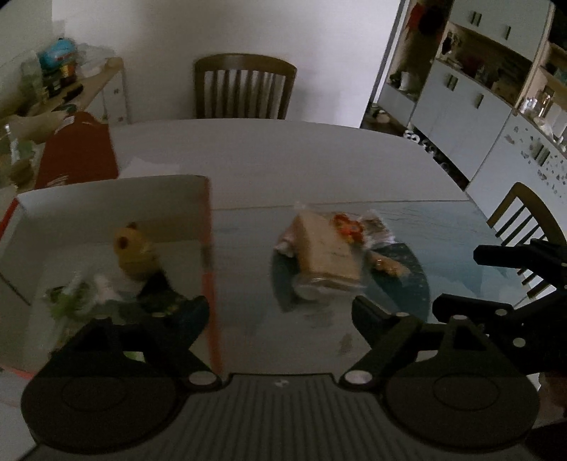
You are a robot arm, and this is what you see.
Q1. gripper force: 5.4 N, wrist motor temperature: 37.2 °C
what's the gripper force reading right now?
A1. 5.4 N

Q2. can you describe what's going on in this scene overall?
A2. a gripper's black fingers are in front of a grey table in a room with wooden chairs and white cabinets. a big white open bin with a few mixed items in it is on the left, and a tan item with some small reddish and orange things around it lies near the middle. there are shelves with assorted stuff in the background.

Q3. What depth would a depth sensor at the camera report for the box at (x=106, y=202) (centimetres)?
A3. The estimated depth of the box at (x=106, y=202) from the camera is 26.7 cm.

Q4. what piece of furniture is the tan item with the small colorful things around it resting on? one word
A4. table

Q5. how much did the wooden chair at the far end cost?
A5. can't tell from a photo

Q6. Depth reading at the point at (x=160, y=294) (centimetres)?
A6. Relative to the camera, the point at (x=160, y=294) sits at a depth of 26.7 cm.

